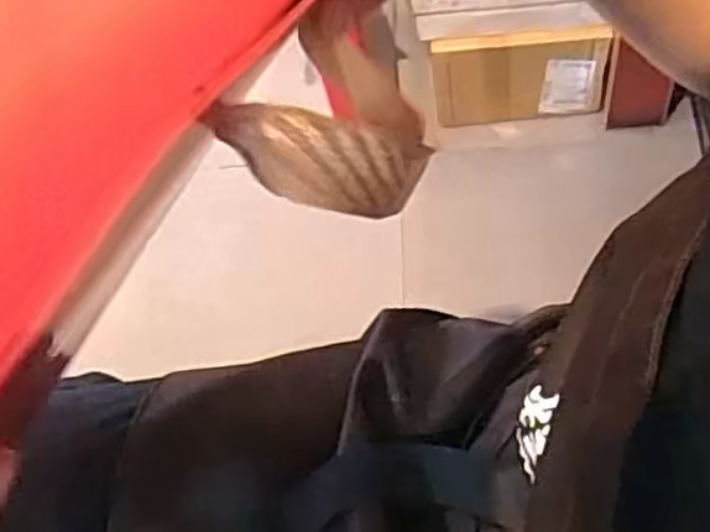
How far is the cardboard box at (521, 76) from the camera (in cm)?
135.9
